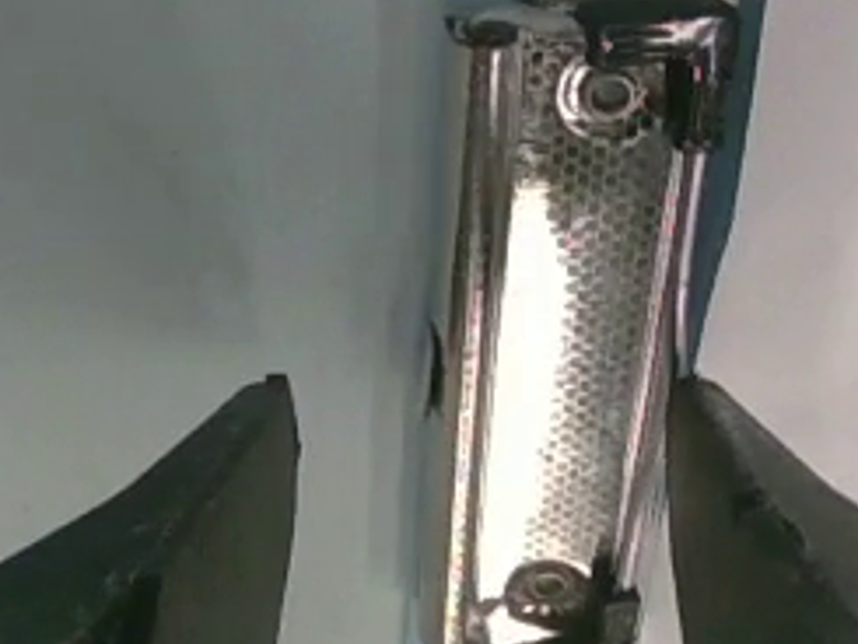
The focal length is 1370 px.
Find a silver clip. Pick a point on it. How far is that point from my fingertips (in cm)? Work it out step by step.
Where the fingertips would meet: at (474, 408), depth ≈ 14.9 cm
Silver clip: at (593, 85), depth ≈ 14.1 cm
Ahead = object depth − fingertip depth = 14.1 − 14.9 = -0.8 cm
Right of the fingertips ≈ 1.2 cm
Down from the fingertips ≈ -3.4 cm
Distance = √(ahead² + right² + down²) = √((-0.8)² + 1.2² + (-3.4)²) = 3.7 cm
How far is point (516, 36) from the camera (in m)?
0.139
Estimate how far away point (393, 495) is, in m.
0.186
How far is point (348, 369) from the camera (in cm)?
17.2
